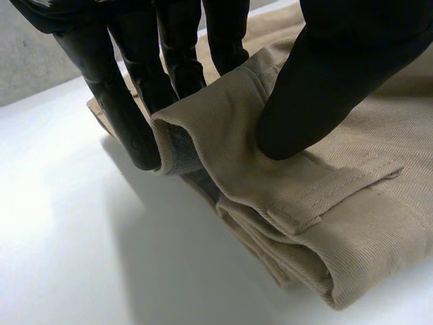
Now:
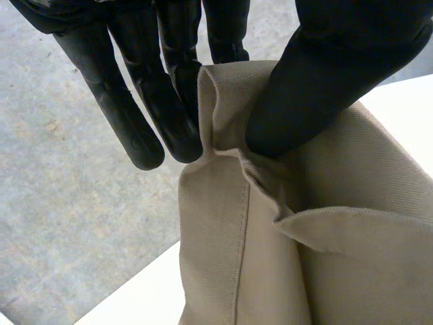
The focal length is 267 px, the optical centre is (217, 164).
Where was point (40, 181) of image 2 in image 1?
out of view
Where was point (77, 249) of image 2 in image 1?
out of view
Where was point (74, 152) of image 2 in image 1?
out of view
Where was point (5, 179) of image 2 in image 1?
out of view
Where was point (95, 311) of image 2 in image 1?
out of view
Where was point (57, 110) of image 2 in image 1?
out of view
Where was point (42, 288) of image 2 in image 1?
out of view
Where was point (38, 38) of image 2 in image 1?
out of view
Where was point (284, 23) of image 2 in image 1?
out of view
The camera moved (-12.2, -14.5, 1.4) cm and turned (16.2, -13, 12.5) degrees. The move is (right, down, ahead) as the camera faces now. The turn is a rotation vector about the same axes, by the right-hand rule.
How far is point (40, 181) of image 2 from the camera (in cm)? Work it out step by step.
Match in image 1: out of view, so can't triangulate
Estimated depth ≈ 59.7 cm
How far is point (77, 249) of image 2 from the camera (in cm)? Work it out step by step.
Match in image 1: out of view, so can't triangulate
Estimated depth ≈ 63.2 cm
